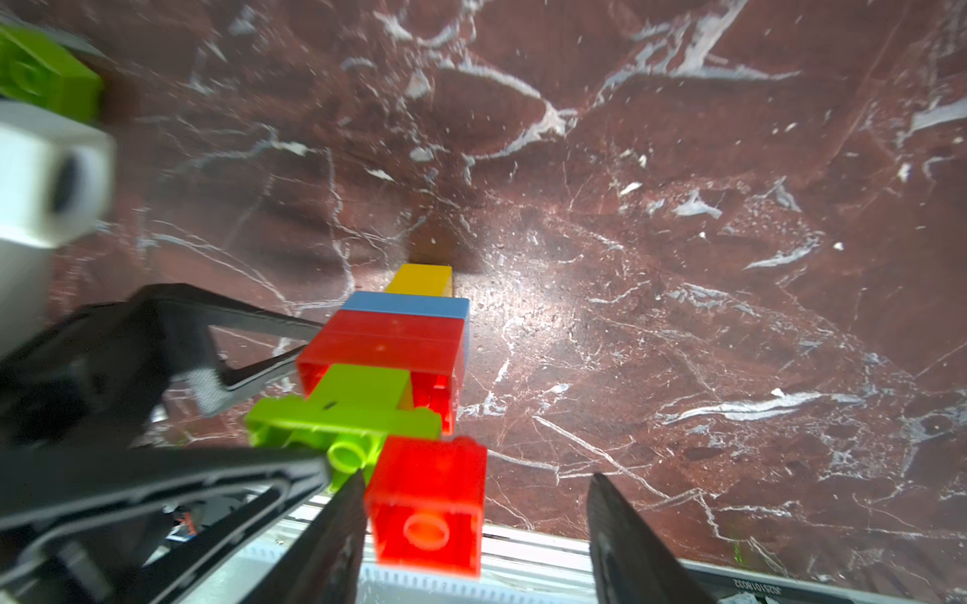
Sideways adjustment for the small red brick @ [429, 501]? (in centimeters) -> 1.3 to the left
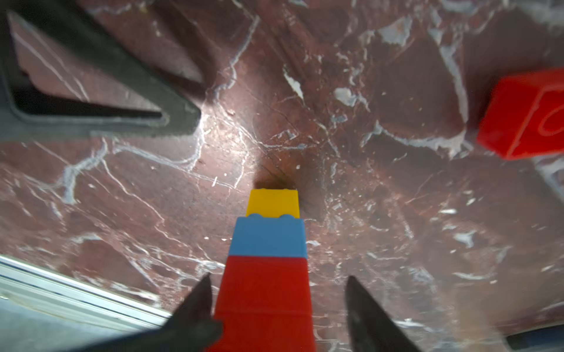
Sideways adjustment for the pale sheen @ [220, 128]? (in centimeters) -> 3.5 to the left
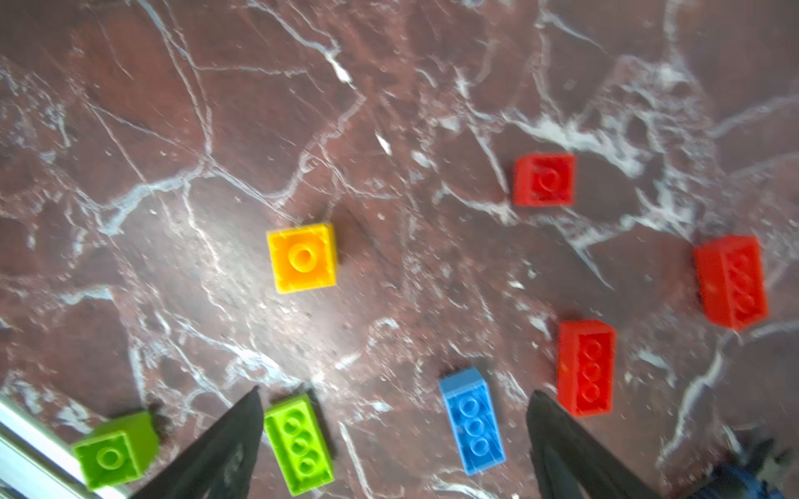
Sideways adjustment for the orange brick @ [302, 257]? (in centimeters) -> 5.4 to the left
